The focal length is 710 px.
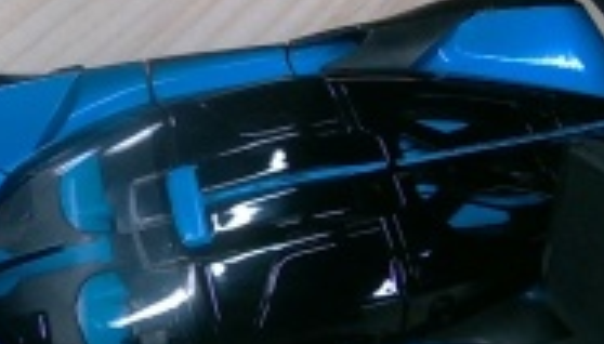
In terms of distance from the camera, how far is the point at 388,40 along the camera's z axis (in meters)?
0.122

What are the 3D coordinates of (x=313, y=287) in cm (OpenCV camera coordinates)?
(0.1, 1.5, 9.4)

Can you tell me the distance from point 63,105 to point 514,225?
7.0 cm

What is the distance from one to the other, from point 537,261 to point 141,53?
0.084 m

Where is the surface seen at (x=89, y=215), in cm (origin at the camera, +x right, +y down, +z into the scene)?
(-3.1, 0.6, 10.0)

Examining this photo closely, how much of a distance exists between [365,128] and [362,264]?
0.020m

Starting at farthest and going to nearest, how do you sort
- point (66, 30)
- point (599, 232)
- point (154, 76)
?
point (66, 30)
point (154, 76)
point (599, 232)

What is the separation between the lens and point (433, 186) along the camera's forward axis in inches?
4.08

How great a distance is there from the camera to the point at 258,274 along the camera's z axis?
3.65 inches

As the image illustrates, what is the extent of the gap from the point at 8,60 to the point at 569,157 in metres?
0.105

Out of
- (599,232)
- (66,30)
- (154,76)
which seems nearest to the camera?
(599,232)

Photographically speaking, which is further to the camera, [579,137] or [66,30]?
[66,30]

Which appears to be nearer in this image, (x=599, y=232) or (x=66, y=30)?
(x=599, y=232)

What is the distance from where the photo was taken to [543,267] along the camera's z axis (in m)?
0.106

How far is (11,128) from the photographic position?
4.11 inches

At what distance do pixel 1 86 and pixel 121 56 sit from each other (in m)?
0.040

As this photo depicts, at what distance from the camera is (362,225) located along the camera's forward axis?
9.7cm

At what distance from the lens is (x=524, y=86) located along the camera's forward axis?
0.121 meters

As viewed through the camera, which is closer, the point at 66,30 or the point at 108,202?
the point at 108,202

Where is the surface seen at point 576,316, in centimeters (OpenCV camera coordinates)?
(3.2, 1.7, 9.1)

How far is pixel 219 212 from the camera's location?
0.306 feet

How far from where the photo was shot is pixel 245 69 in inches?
4.57
